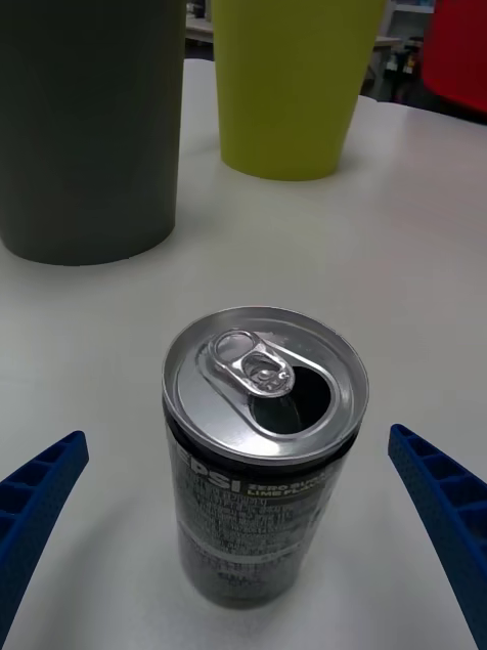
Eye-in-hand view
Query: Camera-to-can at pixel (264,447) range?
(A) 2 in (B) 4 in
Result: (B)
Query: Range to point (439,83)?
(A) 32 in (B) 17 in (C) 62 in
Result: (A)
Query: Guess how far point (333,595) is from the lens.
(A) 6 in (B) 9 in
Result: (A)
Query: Looking at this photo, what's the depth of point (303,138)?
(A) 18 in (B) 12 in
Result: (A)
Query: In terms of distance from the camera, does point (386,492) exceed point (404,168)?
(A) Yes (B) No
Result: (B)
